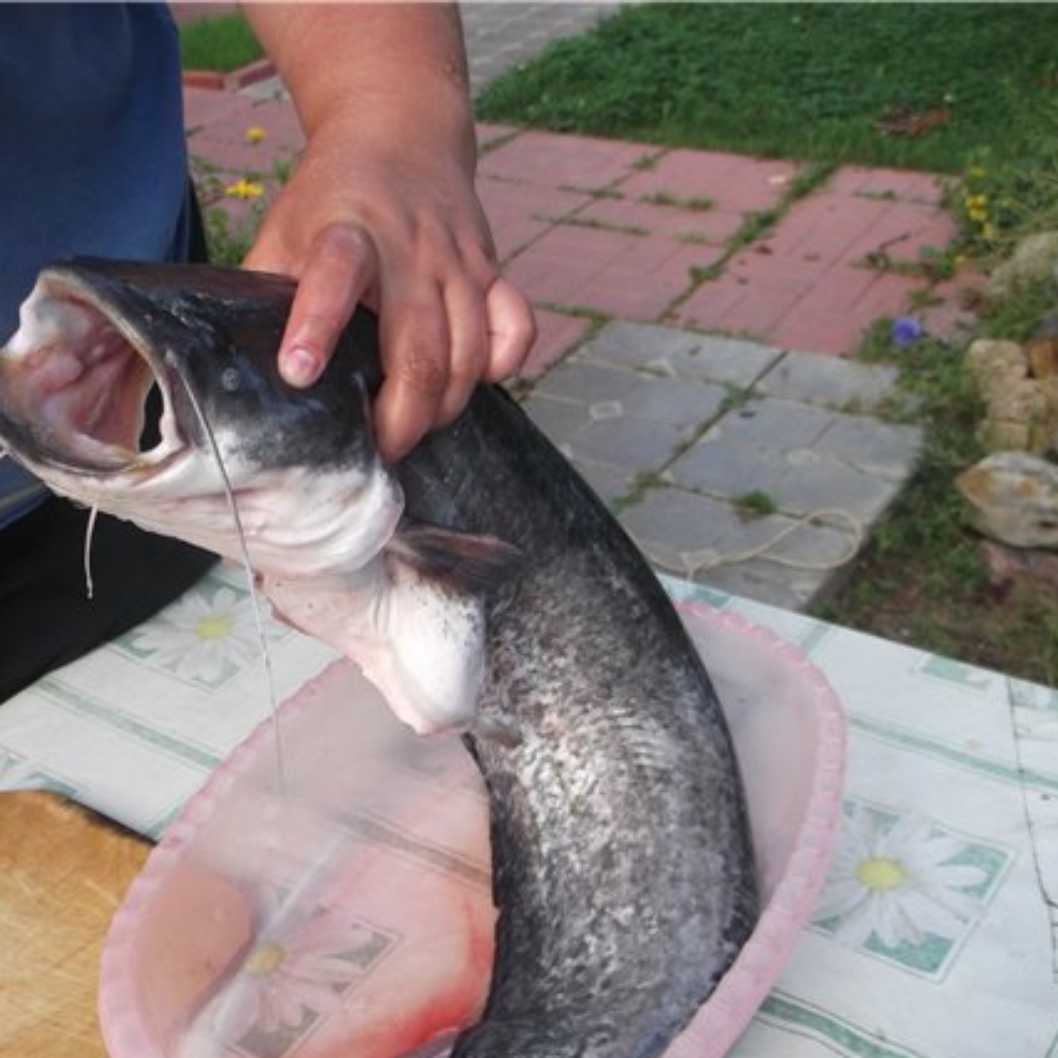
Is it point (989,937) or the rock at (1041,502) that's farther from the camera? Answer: The rock at (1041,502)
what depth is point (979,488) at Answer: About 2.31 m
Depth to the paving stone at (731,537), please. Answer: About 2.38 m
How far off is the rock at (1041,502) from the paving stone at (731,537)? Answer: About 0.35 m
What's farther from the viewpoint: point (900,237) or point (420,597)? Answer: Point (900,237)
